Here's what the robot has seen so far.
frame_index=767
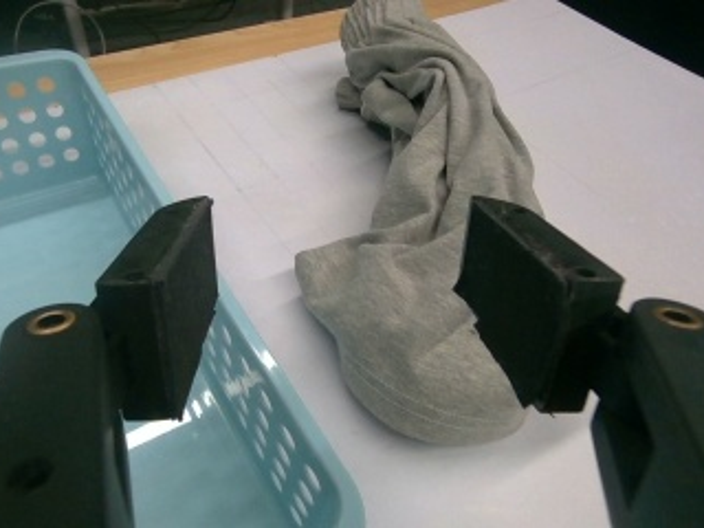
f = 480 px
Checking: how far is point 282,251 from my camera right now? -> ~297 millimeters
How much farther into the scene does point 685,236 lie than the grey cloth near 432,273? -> ~136 millimeters
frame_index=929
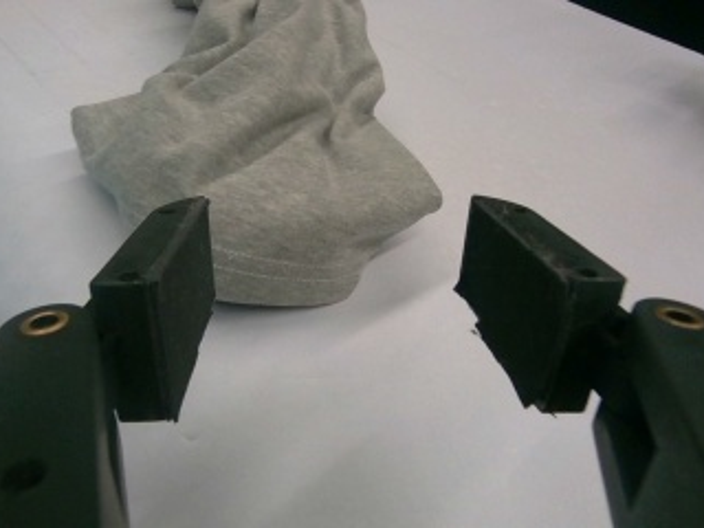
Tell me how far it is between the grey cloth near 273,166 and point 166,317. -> ~107 millimeters
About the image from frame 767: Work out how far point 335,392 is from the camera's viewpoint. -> ~244 millimeters
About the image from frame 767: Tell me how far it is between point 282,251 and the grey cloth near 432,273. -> ~104 millimeters
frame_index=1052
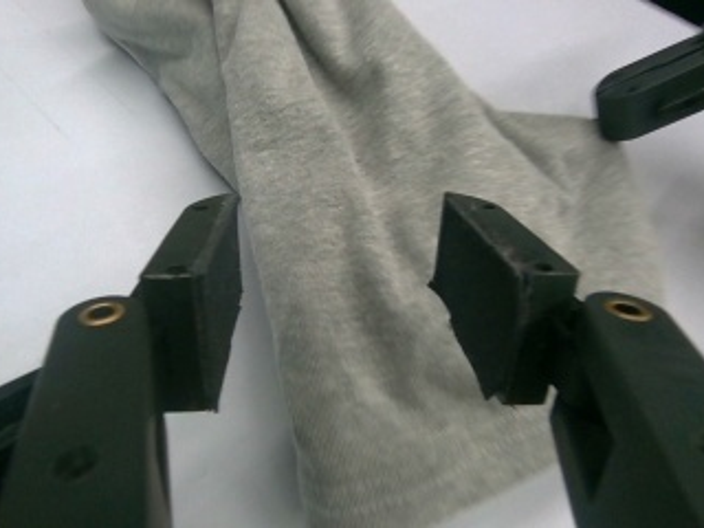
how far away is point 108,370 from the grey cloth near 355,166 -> ~140 millimeters
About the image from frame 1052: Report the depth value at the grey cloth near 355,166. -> ~187 millimeters
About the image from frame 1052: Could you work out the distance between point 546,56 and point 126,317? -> ~338 millimeters
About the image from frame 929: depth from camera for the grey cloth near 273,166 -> ~174 millimeters
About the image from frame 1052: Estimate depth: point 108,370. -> ~62 millimeters
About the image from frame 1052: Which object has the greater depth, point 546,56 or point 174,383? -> point 546,56
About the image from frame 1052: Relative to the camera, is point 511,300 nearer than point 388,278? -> yes
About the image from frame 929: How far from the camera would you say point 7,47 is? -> ~270 millimeters
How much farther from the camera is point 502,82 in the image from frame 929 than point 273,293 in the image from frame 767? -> 90 millimeters
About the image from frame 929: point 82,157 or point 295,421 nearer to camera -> point 295,421
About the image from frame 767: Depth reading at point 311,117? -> ~394 millimeters
